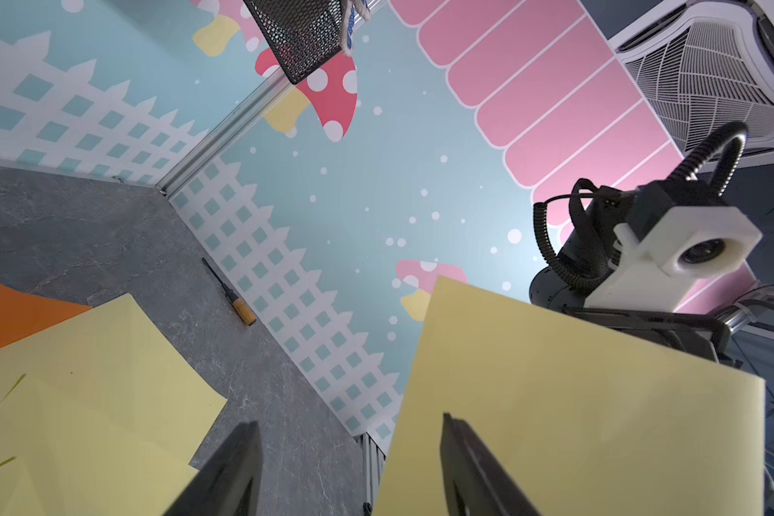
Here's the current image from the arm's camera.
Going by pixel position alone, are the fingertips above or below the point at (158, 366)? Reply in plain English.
The fingertips appear below the point at (158, 366) in the shot.
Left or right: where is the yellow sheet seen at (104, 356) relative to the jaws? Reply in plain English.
In the photo, the yellow sheet seen at (104, 356) is found to the left of the gripper.
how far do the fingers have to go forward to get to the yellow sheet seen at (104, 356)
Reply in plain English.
The approach-axis offset between the TCP and the yellow sheet seen at (104, 356) is 20.3cm.
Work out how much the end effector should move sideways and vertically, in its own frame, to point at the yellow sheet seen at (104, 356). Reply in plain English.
Aligning the claw with the yellow sheet seen at (104, 356) in the gripper's own frame takes 25.9cm to the left and 15.7cm down.
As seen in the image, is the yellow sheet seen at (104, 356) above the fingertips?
Yes.
